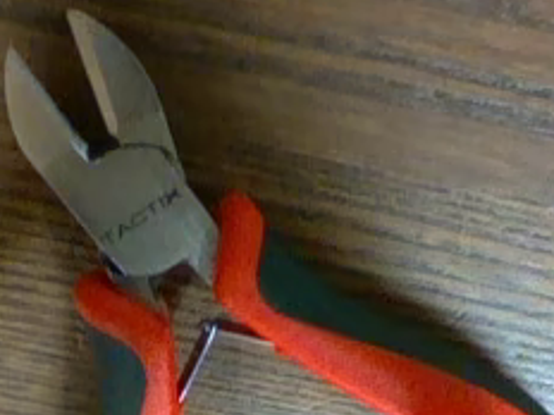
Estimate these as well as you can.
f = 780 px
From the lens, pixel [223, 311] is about ten centimetres away.
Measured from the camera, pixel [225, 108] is nine centimetres away.
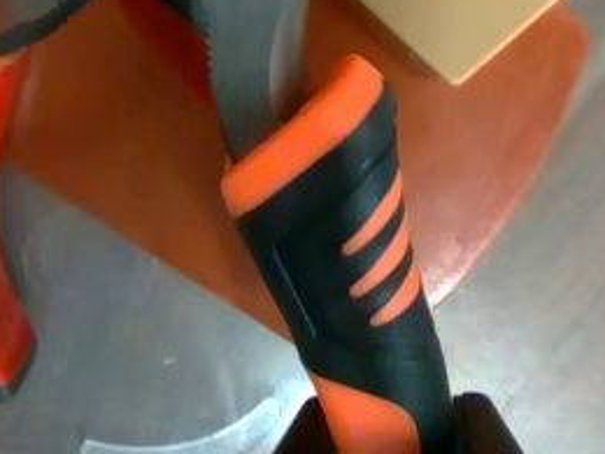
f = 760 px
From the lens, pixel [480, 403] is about nine centimetres away.
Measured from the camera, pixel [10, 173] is twelve centimetres away.
